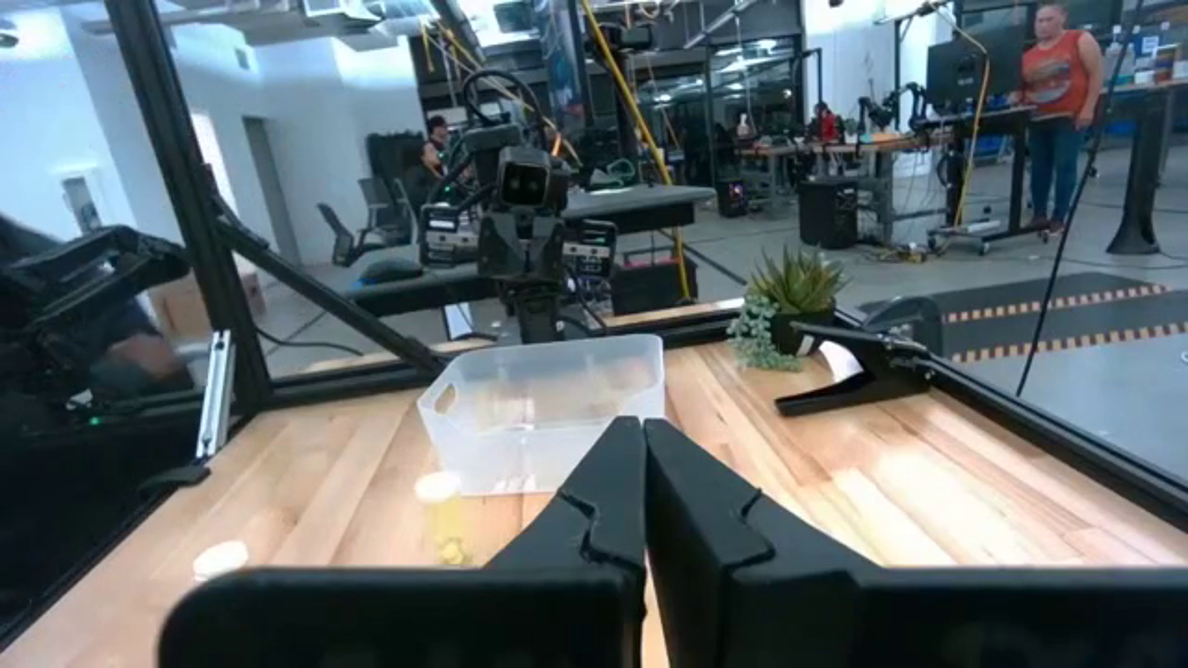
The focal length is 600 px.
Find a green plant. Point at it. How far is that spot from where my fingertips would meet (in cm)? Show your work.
Where the fingertips would meet: at (647, 439), depth ~ 10.9 cm
Green plant: at (802, 281), depth ~ 64.6 cm
Ahead = object depth - fingertip depth = 64.6 - 10.9 = 53.7 cm
Right of the fingertips ~ 21.9 cm
Down from the fingertips ~ -7.9 cm
Distance = sqrt(ahead**2 + right**2 + down**2) = sqrt(53.7**2 + 21.9**2 + (-7.9)**2) = 58.5 cm
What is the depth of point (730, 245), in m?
4.656
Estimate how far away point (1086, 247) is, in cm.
414.8
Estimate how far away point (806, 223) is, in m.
4.867
